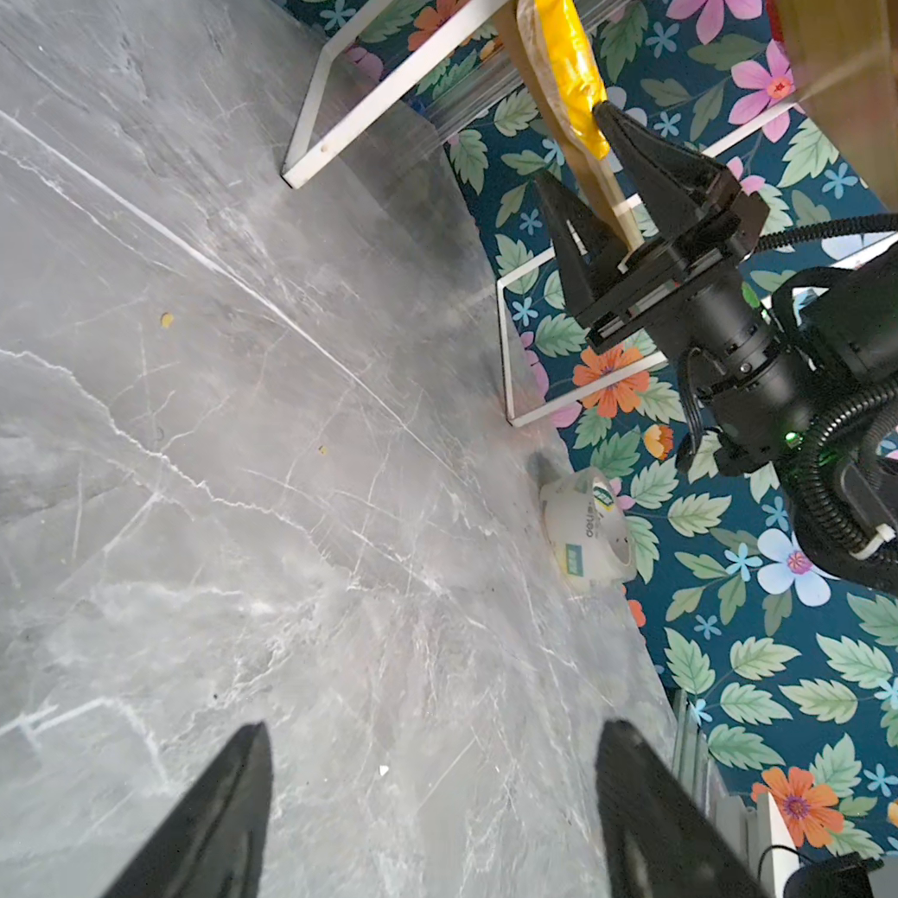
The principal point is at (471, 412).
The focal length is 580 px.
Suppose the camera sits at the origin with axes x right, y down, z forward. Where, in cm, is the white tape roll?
(12.7, 8.5, 50.7)

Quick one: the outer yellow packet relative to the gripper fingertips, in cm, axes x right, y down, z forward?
(5.2, -22.2, 17.4)

